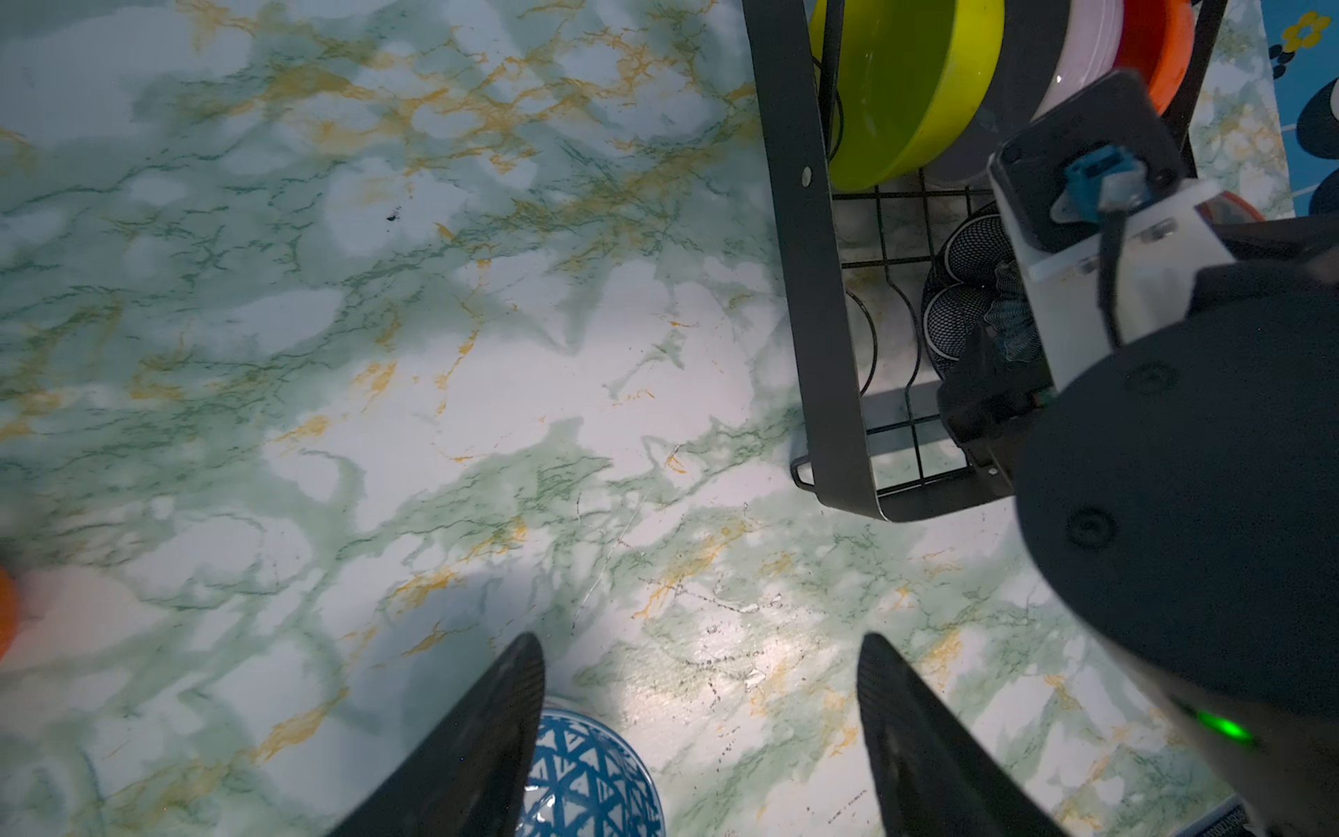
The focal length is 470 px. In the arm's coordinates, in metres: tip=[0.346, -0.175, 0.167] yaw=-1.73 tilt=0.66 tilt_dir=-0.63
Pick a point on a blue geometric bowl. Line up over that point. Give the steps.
Blue geometric bowl: pixel (593, 794)
Going straight down, the gripper lands at: (591, 533)
Gap right in the image ≈ 0.000 m
Gap up in the image ≈ -0.108 m
Image right, in the arm's axes = (cos(yaw), sin(yaw)) = (cos(-1.73), sin(-1.73)) = (-0.159, -0.987)
Image up, in the arm's axes = (-sin(yaw), cos(yaw)) = (0.987, -0.159)
Move = gap right × image right + gap up × image up = 0.000 × (-0.159, -0.987) + (-0.108) × (0.987, -0.159) = (-0.107, 0.017) m
Goal = tip + move = (0.346, -0.175) + (-0.107, 0.017) = (0.239, -0.158) m
Length of the move = √((-0.107)² + 0.017²) = 0.108 m
Lined up to begin with (within 0.02 m)? 0.108 ≥ 0.02, so no
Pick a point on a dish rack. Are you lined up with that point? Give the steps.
Dish rack: pixel (858, 425)
Going straight down, the gripper lands at: (591, 533)
Gap right in the image ≈ 0.106 m
Gap up in the image ≈ 0.049 m
Image right, in the arm's axes = (cos(yaw), sin(yaw)) = (cos(-1.73), sin(-1.73)) = (-0.159, -0.987)
Image up, in the arm's axes = (-sin(yaw), cos(yaw)) = (0.987, -0.159)
Move = gap right × image right + gap up × image up = 0.106 × (-0.159, -0.987) + 0.049 × (0.987, -0.159) = (0.032, -0.112) m
Goal = tip + move = (0.346, -0.175) + (0.032, -0.112) = (0.378, -0.287) m
Length of the move = √(0.032² + (-0.112)²) = 0.116 m
Lined up (within 0.02 m)? 0.116 ≥ 0.02, so no
